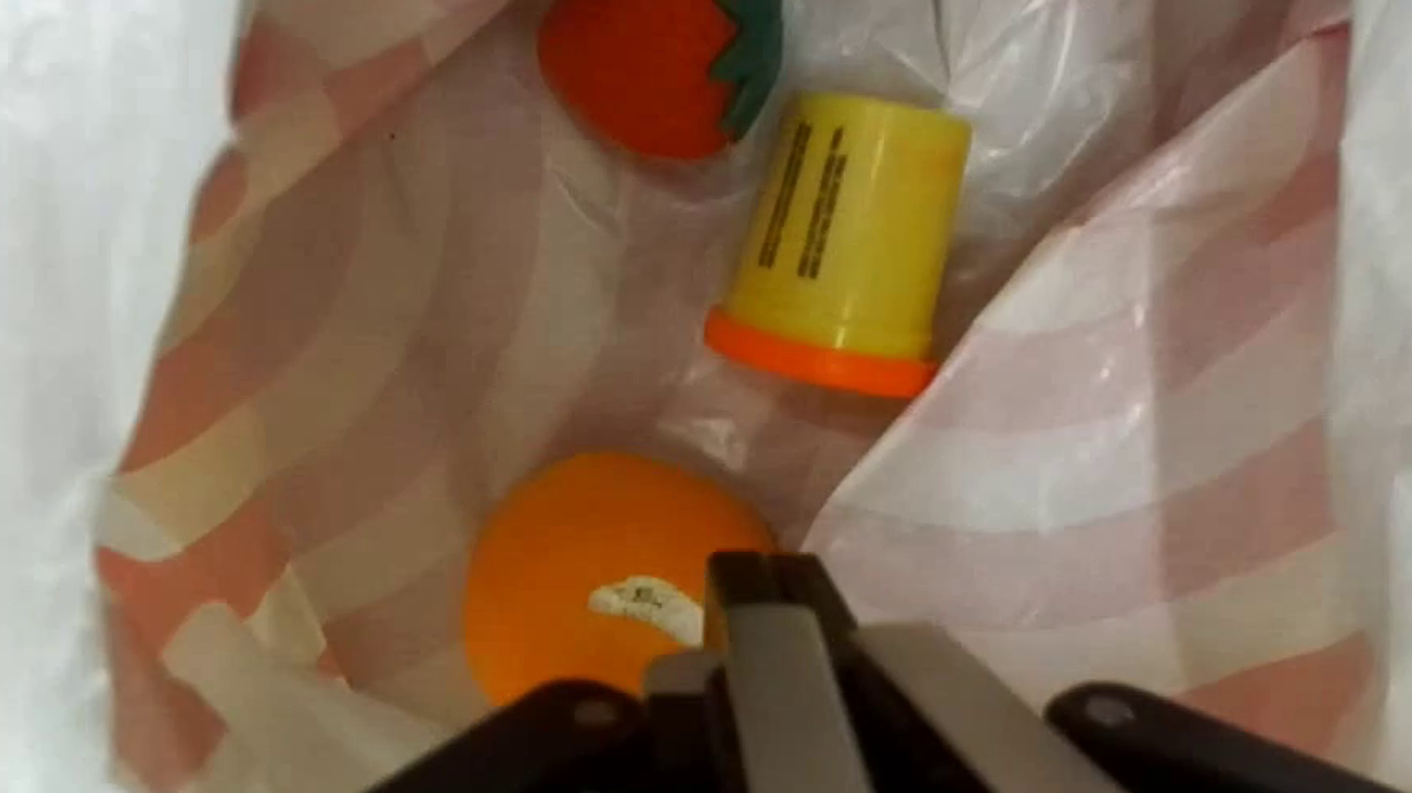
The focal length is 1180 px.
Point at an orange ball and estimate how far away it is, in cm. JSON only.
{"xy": [602, 536], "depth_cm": 26.6}
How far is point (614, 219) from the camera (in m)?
0.276
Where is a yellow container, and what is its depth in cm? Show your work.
Position in the image: (825, 319)
Edges: (813, 381), (870, 98)
Size in the image = √((870 − 813)² + (381 − 98)²) = 289 px
Physical size ≈ 5.7 cm
Depth = focal length × physical size ÷ size in the image = 1180 × 5.7 ÷ 289 = 23.3 cm
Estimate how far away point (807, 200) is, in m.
0.242
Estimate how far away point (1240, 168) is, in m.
0.233
